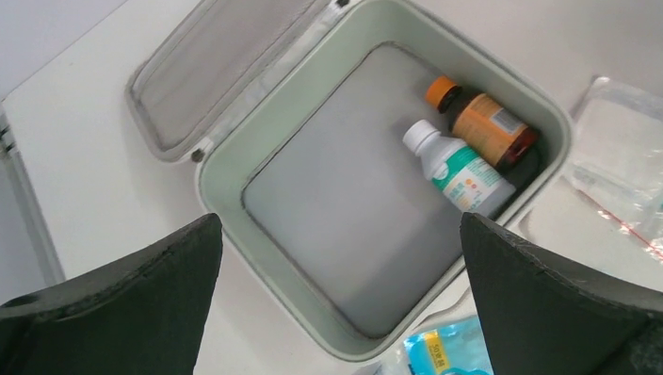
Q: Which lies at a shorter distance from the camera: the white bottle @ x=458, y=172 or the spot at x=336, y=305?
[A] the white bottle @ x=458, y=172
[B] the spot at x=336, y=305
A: A
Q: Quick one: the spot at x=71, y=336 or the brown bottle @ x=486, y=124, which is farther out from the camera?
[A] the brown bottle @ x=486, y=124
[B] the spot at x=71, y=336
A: A
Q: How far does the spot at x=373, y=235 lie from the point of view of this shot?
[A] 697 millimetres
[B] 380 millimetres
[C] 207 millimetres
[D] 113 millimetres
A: B
